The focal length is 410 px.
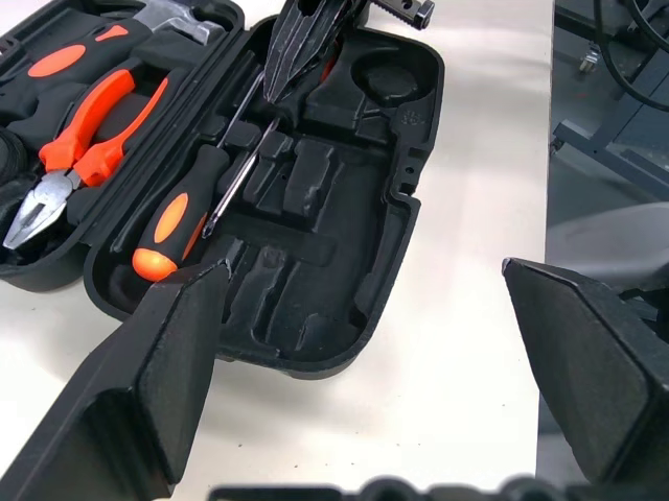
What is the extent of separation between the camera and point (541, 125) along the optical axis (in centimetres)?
28.8

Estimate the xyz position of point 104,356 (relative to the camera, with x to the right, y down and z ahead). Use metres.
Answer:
(-0.036, 0.016, 0.063)

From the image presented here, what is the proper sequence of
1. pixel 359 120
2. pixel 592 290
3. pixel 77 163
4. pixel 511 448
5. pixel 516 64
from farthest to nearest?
pixel 516 64 → pixel 359 120 → pixel 77 163 → pixel 511 448 → pixel 592 290

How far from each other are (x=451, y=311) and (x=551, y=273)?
13.4 cm

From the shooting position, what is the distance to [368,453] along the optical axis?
0.18m

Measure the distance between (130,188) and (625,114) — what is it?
116.3 centimetres

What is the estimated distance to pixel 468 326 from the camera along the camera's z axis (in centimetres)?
21.2

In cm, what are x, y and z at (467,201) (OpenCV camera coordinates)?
(8.1, -3.0, 25.1)

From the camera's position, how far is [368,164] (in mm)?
256

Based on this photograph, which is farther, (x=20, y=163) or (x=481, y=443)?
(x=20, y=163)

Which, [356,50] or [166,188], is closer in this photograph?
[166,188]

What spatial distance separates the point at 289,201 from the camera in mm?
223

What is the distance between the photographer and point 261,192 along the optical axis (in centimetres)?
23.0

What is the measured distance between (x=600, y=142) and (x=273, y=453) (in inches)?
47.23

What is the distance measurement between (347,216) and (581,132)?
112.3 centimetres

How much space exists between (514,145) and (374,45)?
0.391 ft

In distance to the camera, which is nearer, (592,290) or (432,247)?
(592,290)

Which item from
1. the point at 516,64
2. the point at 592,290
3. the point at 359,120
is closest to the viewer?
the point at 592,290

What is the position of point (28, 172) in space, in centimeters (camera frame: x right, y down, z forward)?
(-17.0, -4.4, 22.7)

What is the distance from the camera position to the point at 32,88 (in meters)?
0.25

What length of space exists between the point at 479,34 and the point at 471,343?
0.873 ft

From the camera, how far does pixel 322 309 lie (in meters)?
0.20

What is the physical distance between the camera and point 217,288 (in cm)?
9.7
